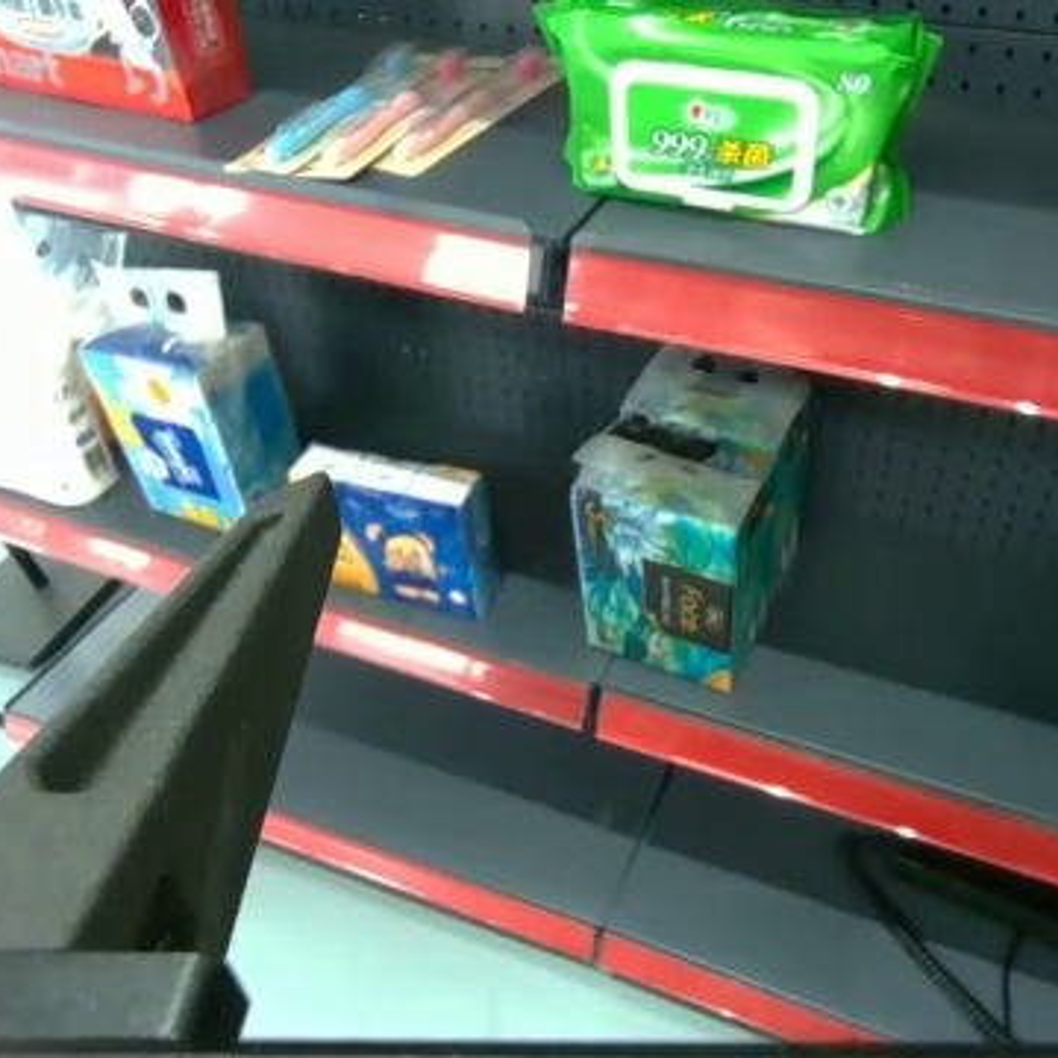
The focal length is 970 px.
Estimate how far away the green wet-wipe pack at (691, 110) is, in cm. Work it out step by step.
Physical span: about 18.1 cm
Opposite edges: (567, 102), (902, 126)
Apparent span = sqrt((902 - 567)^2 + (126 - 102)^2) = 336 px
Distance from the camera = focal length * physical span / apparent span = 970 * 18.1 / 336 = 52.3 cm
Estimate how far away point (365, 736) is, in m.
1.141
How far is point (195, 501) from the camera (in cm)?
87.9
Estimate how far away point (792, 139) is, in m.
0.506
